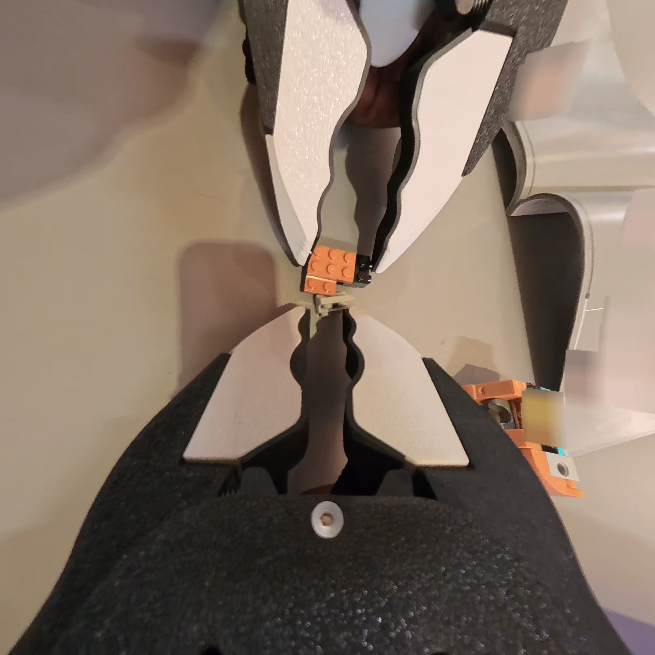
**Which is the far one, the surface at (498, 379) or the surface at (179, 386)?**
the surface at (498, 379)

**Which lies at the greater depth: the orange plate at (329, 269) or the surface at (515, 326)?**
the surface at (515, 326)

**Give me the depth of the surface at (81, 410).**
about 12.5 cm

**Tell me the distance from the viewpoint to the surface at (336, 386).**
about 15.2 cm

